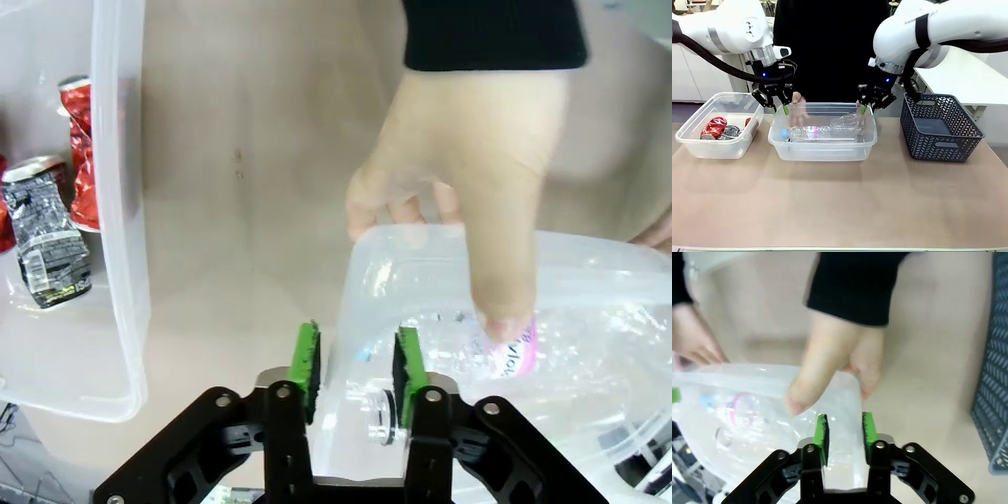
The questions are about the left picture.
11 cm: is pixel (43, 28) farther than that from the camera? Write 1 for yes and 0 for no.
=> 1
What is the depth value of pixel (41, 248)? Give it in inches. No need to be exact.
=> 9 in
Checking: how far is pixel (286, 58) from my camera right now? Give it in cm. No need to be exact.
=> 22 cm
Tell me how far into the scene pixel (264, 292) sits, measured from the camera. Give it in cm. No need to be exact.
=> 30 cm
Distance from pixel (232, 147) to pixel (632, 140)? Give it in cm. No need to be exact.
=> 35 cm
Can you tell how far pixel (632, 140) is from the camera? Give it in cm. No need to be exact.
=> 27 cm
